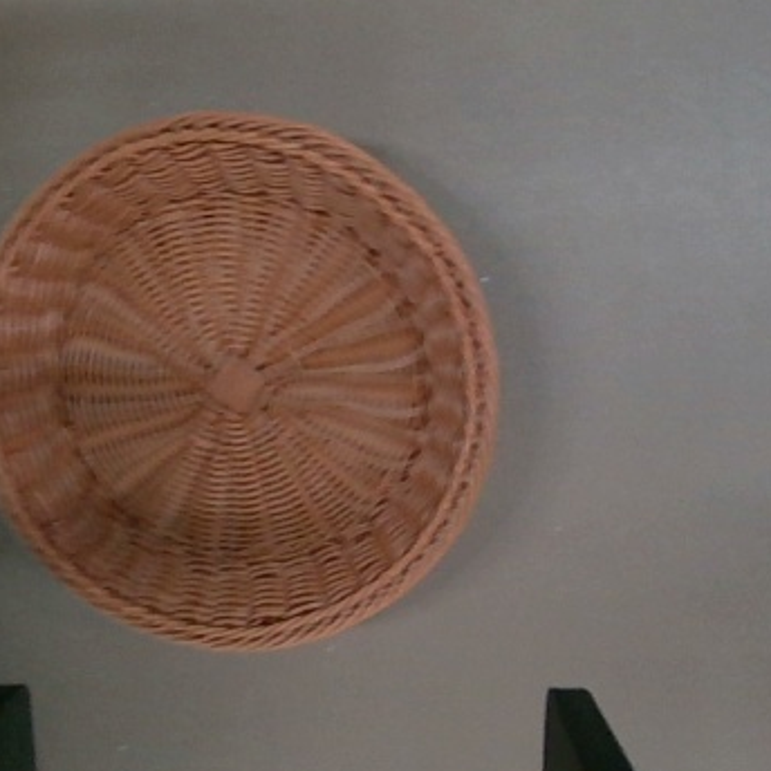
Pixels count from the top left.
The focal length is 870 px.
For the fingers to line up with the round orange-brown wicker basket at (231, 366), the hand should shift 6.0 cm left.
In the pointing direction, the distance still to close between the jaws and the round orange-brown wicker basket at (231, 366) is 35.1 cm.
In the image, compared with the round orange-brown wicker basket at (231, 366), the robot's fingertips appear lower.
